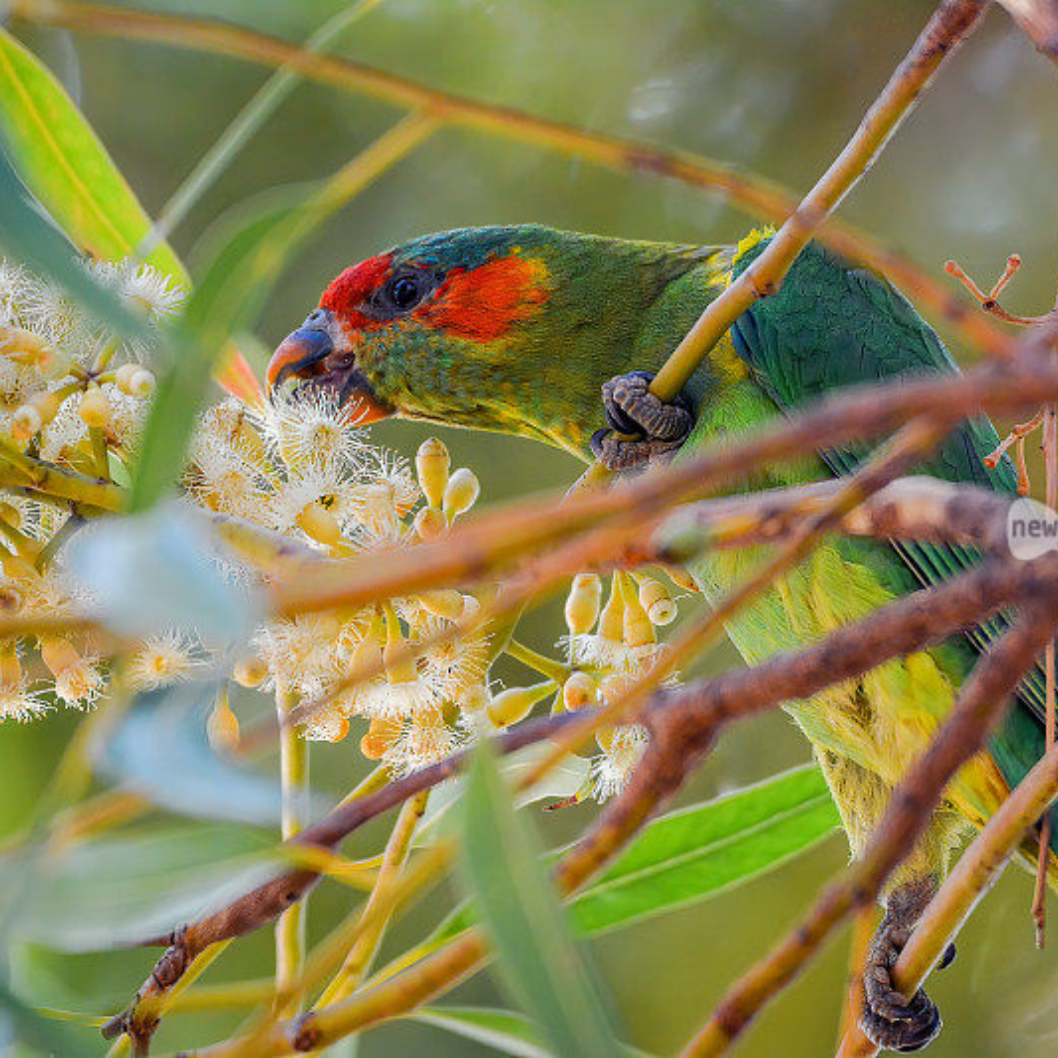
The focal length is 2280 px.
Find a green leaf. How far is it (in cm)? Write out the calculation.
Location: (699, 852)
Edges: (429, 939), (830, 800)
Size in pixels = sqrt((830 - 429)^2 + (939 - 800)^2) = 424 px
Real size ≈ 8.2 cm
Distance from the camera = focal length * real size / size in pixels = 2280 * 8.2 / 424 = 44.1 cm
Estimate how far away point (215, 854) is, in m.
0.328
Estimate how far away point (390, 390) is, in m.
0.578
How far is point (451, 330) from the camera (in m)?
0.573
